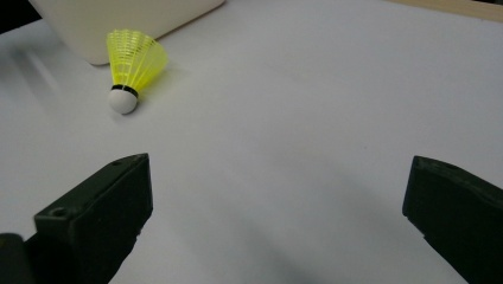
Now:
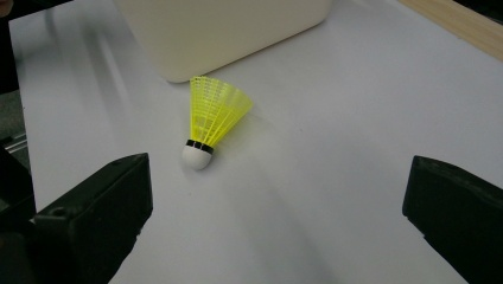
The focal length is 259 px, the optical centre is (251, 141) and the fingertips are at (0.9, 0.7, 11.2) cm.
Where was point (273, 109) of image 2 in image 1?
[190, 62]
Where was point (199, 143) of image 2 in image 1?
[121, 85]
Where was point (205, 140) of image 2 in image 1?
[127, 82]
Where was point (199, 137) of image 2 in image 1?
[121, 81]
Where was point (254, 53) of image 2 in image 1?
[170, 32]
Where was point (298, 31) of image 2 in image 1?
[204, 10]
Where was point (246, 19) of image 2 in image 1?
out of view
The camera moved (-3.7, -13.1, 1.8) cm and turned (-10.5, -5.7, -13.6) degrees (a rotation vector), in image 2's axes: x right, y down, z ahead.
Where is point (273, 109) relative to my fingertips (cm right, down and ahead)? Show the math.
Match in image 1: (190, 62)
Lens distortion: small
Without the rotation = (190, 62) rotated by (10.5, 5.7, 13.6) degrees = (240, -2)
Disparity in y = -2 - 109 = -111 px
Pixels from centre = -2 - 141 = -143 px
Depth = (focal length * move down - pixels from centre * move ahead) / disparity = (259 * (-13.1) - (-143) * 1.8) / (-111) = (-3392.9 - (-257.4)) / (-111) = -3135.5 / (-111) = 28.2 cm
Right of the camera = (x - centre x) * depth / focal length = (273 - 251) * 28.2 / 259 = 2.4 cm
Down from the camera = (y - centre y) * depth / focal length = (109 - 141) * 28.2 / 259 = -3.5 cm
Offset = (right, down, depth) - fingertips = (2.4, -3.5, 28.2) - (0.9, 0.7, 11.2) = (1.5, -4.2, 17.0) cm
Between the fingers? no
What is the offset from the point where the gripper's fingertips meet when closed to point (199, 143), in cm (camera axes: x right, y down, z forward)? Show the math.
Match in image 1: (121, 85)
Lens distortion: small
Without the rotation = (121, 85) rotated by (10.5, 5.7, 13.6) degrees = (167, 9)
Disparity in y = 9 - 143 = -134 px
Pixels from centre = 9 - 141 = -132 px
Depth = (focal length * move down - pixels from centre * move ahead) / disparity = (259 * (-13.1) - (-132) * 1.8) / (-134) = (-3392.9 - (-237.6)) / (-134) = -3155.3 / (-134) = 23.5 cm
Right of the camera = (x - centre x) * depth / focal length = (199 - 251) * 23.5 / 259 = -4.7 cm
Down from the camera = (y - centre y) * depth / focal length = (143 - 141) * 23.5 / 259 = 0.2 cm
Offset = (right, down, depth) - fingertips = (-4.7, 0.2, 23.5) - (0.9, 0.7, 11.2) = (-5.6, -0.5, 12.3) cm
Between the fingers? no
